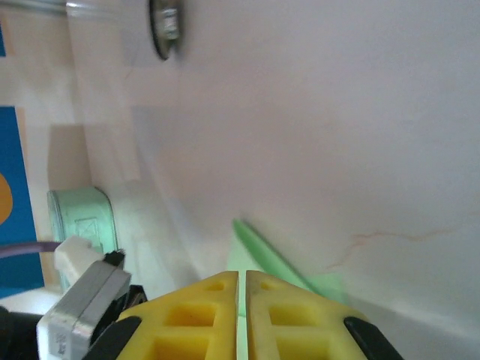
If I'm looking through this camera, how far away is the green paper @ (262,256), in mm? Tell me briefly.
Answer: The camera is separated from the green paper @ (262,256) by 156 mm.
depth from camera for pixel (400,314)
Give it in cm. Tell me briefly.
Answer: Pixel (400,314) has a depth from the camera of 9.6 cm.
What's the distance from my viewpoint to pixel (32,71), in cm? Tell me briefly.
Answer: The range from the camera to pixel (32,71) is 66.5 cm.
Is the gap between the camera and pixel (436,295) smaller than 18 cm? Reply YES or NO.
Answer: YES
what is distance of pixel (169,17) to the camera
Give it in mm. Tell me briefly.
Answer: Looking through the camera, pixel (169,17) is about 187 mm away.
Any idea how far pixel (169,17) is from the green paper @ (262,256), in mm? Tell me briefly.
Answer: As the crow flies, pixel (169,17) to the green paper @ (262,256) is 158 mm.
